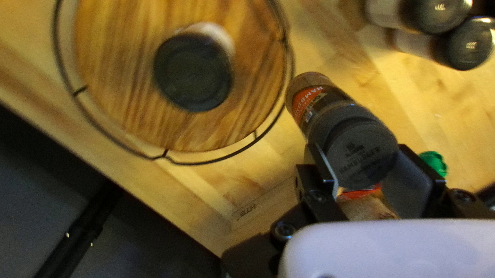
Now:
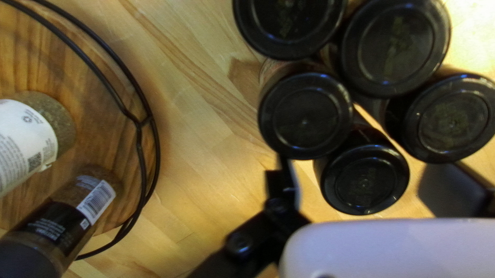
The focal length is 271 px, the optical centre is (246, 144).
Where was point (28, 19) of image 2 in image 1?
out of view
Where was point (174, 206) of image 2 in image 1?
[283, 120]
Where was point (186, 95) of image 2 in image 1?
[305, 23]
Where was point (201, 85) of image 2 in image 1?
[318, 14]
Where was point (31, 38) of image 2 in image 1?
out of view
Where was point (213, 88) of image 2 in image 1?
[326, 16]
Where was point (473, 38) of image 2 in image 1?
out of view
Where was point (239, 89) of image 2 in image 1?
[345, 16]
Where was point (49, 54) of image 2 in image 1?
out of view
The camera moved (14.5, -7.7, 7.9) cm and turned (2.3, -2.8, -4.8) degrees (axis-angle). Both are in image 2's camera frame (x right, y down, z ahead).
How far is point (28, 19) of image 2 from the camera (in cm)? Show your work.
Match in image 1: out of view, so can't triangulate
Depth by eye: about 18.6 cm
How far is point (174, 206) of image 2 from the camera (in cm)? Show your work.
Match in image 1: (283, 120)
Lens distortion: small
Corrected for the turn = (283, 120) rotated by (-2.3, 2.8, 4.8) degrees = (298, 135)
Parallax in x = 298 - 174 = 124 px
Pixels from centre = 298 - 246 = 52 px
Depth = (focal length * move right - pixels from centre * move ahead) / parallax = (271 * 14.5 - 52 * 7.9) / 124 = (3929.5 - 410.8) / 124 = 3518.7 / 124 = 28.4 cm
